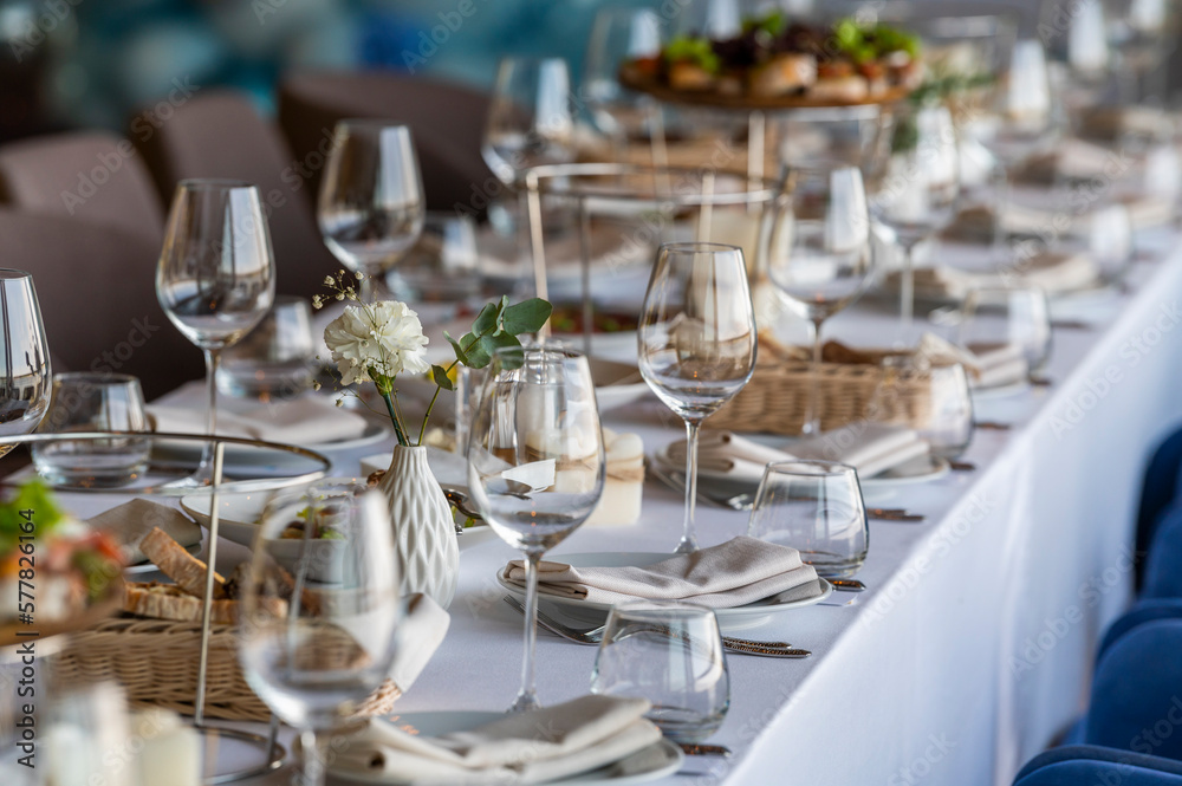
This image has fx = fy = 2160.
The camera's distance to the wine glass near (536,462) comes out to 1.29 meters.
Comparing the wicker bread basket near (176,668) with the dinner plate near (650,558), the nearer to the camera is the wicker bread basket.
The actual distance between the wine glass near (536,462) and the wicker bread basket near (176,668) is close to 0.25 meters.
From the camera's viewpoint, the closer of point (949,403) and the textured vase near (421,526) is the textured vase near (421,526).
